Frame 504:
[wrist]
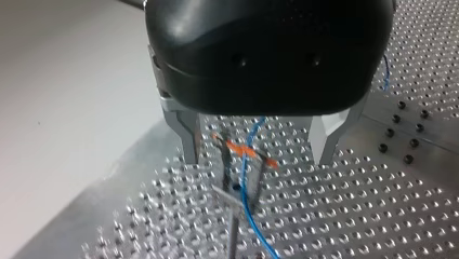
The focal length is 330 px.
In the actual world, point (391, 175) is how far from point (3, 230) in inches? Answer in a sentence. It's about 16.4 inches.
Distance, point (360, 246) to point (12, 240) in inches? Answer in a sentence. My estimate is 13.5 inches.
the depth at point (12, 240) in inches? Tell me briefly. Roughly 12.8 inches.
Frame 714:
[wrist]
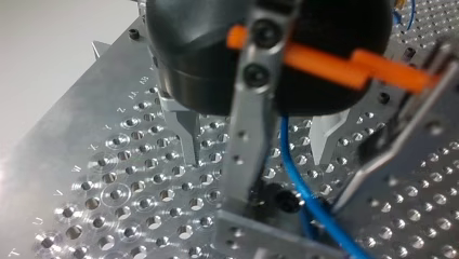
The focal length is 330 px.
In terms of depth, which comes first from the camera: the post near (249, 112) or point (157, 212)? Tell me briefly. The post near (249, 112), by the look of it.
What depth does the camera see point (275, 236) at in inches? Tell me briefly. About 2.8 inches from the camera.
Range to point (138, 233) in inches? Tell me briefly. 7.7 inches or so.
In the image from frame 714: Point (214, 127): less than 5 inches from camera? no
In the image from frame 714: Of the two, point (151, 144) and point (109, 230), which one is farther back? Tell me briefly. Point (151, 144), I'd say.
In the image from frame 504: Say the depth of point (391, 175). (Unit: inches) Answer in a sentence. I'd say 14.8 inches.
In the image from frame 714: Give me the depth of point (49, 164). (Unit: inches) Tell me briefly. Around 8.6 inches.
